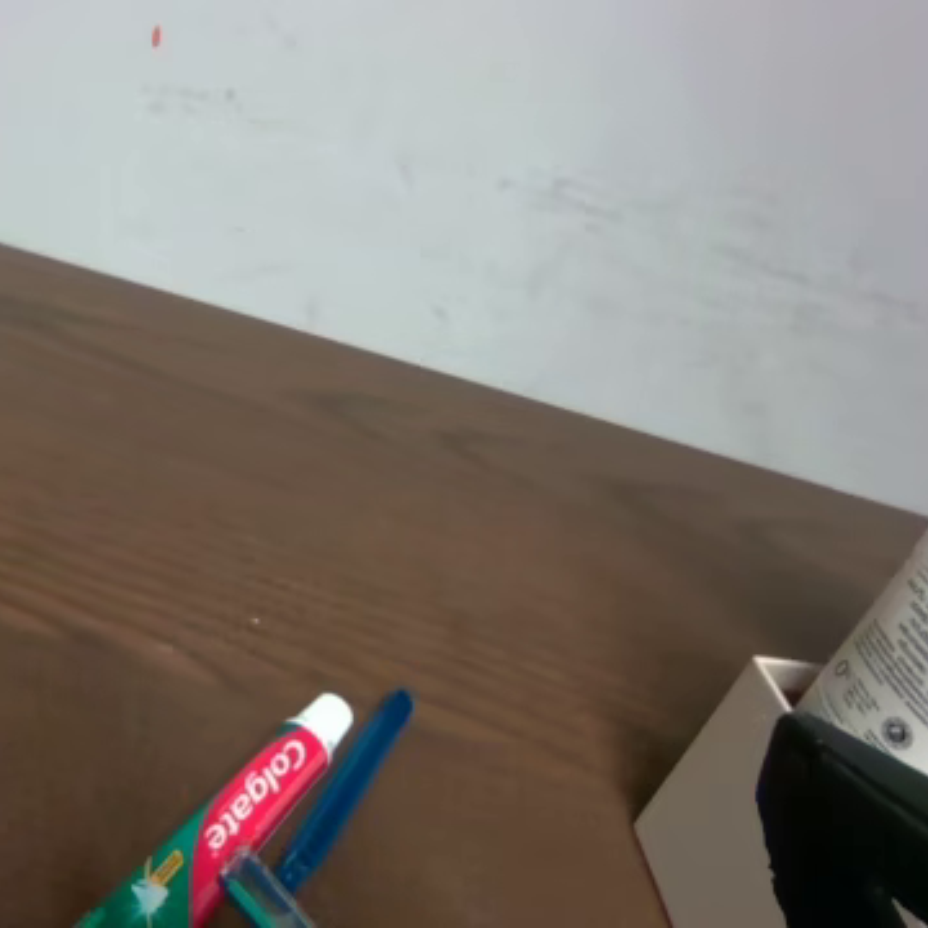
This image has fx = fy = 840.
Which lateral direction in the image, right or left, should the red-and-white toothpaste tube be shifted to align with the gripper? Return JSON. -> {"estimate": "right"}
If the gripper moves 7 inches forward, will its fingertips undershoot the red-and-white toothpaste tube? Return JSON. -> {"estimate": false}
